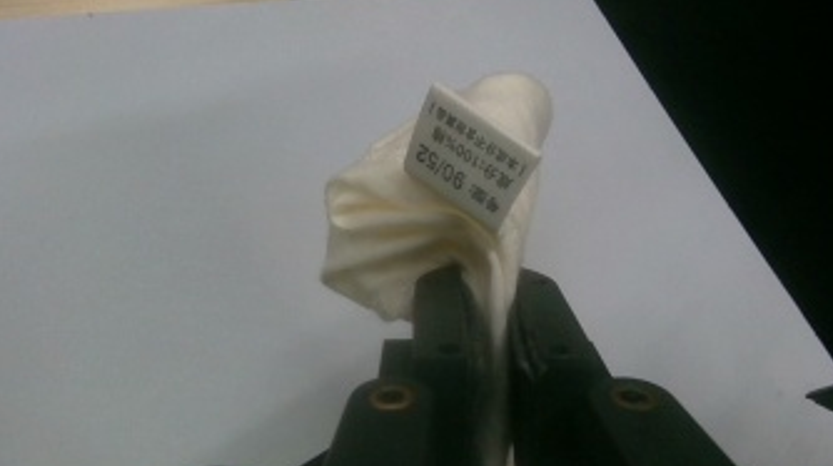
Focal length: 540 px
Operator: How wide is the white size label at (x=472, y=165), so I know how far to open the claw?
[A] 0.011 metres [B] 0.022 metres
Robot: B
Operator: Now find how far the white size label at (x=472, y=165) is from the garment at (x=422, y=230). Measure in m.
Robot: 0.018 metres
